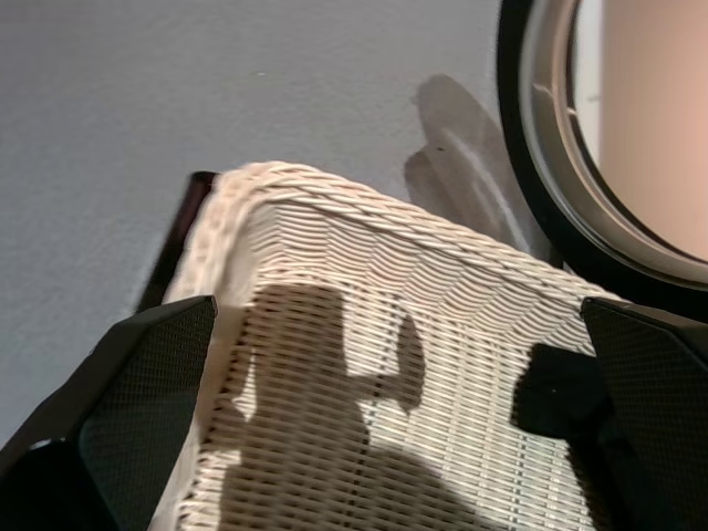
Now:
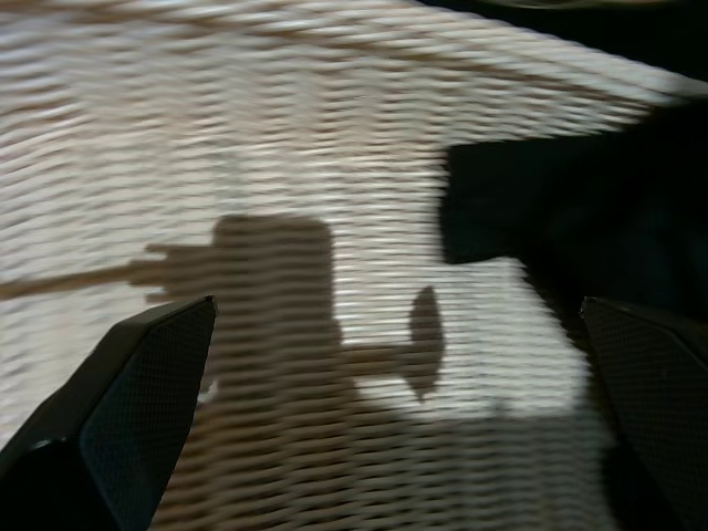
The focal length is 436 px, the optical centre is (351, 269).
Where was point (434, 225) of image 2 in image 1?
[510, 393]
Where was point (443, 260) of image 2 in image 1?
[513, 423]
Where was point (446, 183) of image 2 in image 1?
[531, 368]
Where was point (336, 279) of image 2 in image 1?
[437, 410]
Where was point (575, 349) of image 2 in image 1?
[596, 528]
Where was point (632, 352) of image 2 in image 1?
on the gripper
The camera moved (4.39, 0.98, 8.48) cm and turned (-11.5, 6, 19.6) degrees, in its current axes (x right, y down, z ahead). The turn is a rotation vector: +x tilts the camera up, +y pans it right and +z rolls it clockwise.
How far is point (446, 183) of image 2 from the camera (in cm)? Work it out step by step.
In image 1: (531, 368)
Lens distortion: small
With the camera's turn undone = (531, 368) rotated by (11.5, -6, -19.6) degrees = (486, 224)
Shift in y = 224 - 183 = 41 px
Pixels from centre = 224 - 269 = -45 px
Depth = (focal length * move down - pixels from centre * move ahead) / shift = (436 * 0.98 - (-45) * 8.48) / 41 = (427.28 - (-381.6)) / 41 = 808.88 / 41 = 19.7 cm
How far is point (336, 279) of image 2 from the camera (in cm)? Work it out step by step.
In image 1: (437, 410)
Lens distortion: small
With the camera's turn undone = (437, 410) rotated by (11.5, -6, -19.6) degrees = (414, 291)
Shift in x = 414 - 336 = 78 px
Pixels from centre = 414 - 351 = 63 px
Depth = (focal length * move right - pixels from centre * move ahead) / shift = (436 * 4.39 - 63 * 8.48) / 78 = (1914.04 - 534.24) / 78 = 1379.8 / 78 = 17.7 cm
